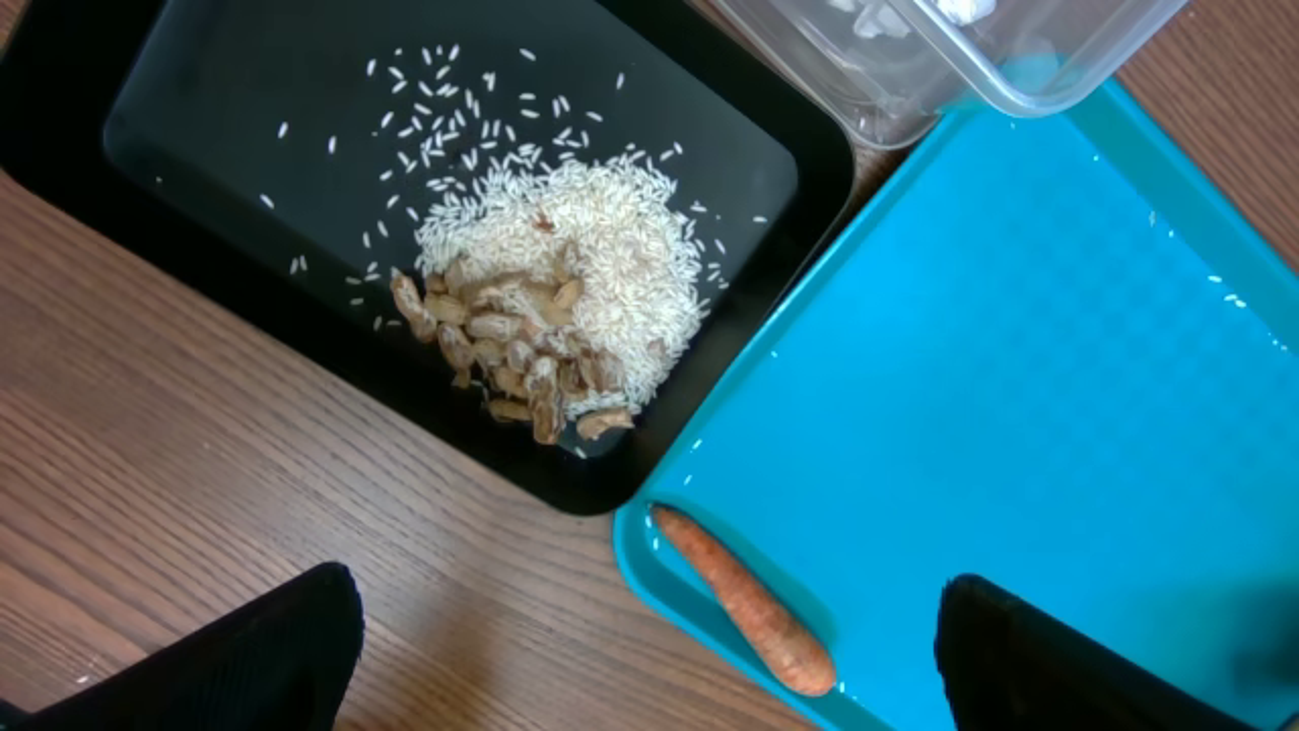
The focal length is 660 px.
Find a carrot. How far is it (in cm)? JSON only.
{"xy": [741, 597], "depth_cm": 30.7}
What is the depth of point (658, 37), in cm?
26.5
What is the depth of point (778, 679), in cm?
31.5
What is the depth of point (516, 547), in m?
0.316
